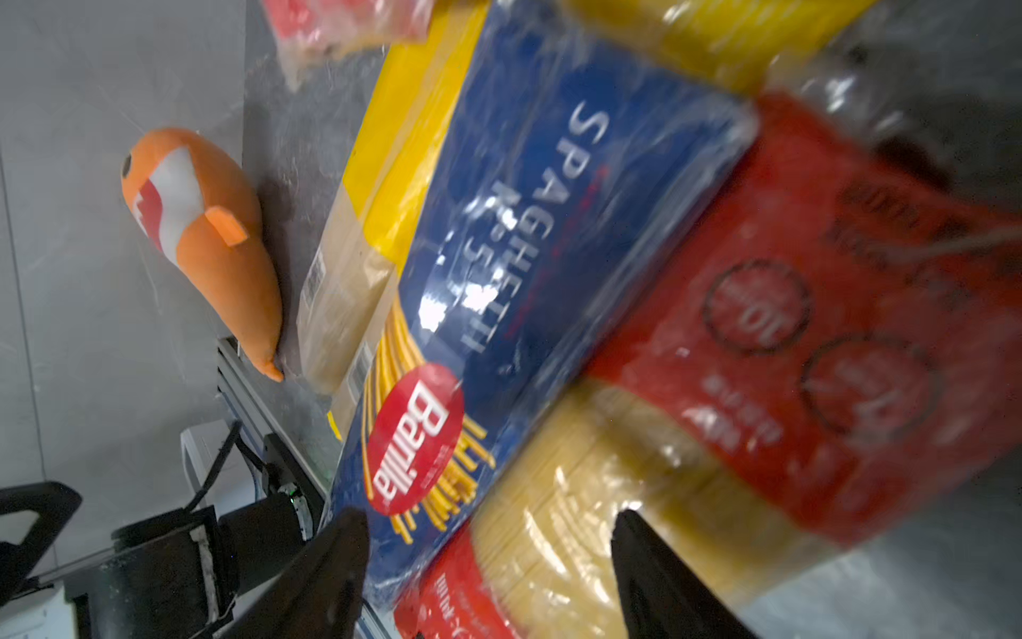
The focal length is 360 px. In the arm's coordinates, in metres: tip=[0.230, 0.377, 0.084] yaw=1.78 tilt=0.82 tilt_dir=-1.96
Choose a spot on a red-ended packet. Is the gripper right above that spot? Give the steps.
Red-ended packet: at (800, 391)
Going straight down, the gripper lands at: (562, 468)
Error right in the image ≈ 0.062 m
Error up in the image ≈ 0.036 m
Image right, in the arm's axes = (cos(yaw), sin(yaw)) = (cos(1.78), sin(1.78)) = (-0.208, 0.978)
Image up, in the arm's axes = (-sin(yaw), cos(yaw)) = (-0.978, -0.208)
Move = error right × image right + error up × image up = 0.062 × (-0.208, 0.978) + 0.036 × (-0.978, -0.208) = (-0.048, 0.053) m
New position = tip + move = (0.230, 0.377) + (-0.048, 0.053) = (0.182, 0.430) m
Distance to move = √((-0.048)² + 0.053²) = 0.072 m
Lined up (within 0.02 m)? 0.072 ≥ 0.02, so no
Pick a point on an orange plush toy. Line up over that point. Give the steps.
Orange plush toy: at (189, 196)
Going straight down, the gripper lands at: (562, 468)
Error right in the image ≈ -0.333 m
Error up in the image ≈ 0.140 m
Image right, in the arm's axes = (cos(yaw), sin(yaw)) = (cos(1.78), sin(1.78)) = (-0.208, 0.978)
Image up, in the arm's axes = (-sin(yaw), cos(yaw)) = (-0.978, -0.208)
Move = error right × image right + error up × image up = -0.333 × (-0.208, 0.978) + 0.140 × (-0.978, -0.208) = (-0.068, -0.355) m
New position = tip + move = (0.230, 0.377) + (-0.068, -0.355) = (0.162, 0.022) m
Distance to move = √((-0.068)² + (-0.355)²) = 0.361 m
Already lined up (within 0.02 m)? 0.361 ≥ 0.02, so no
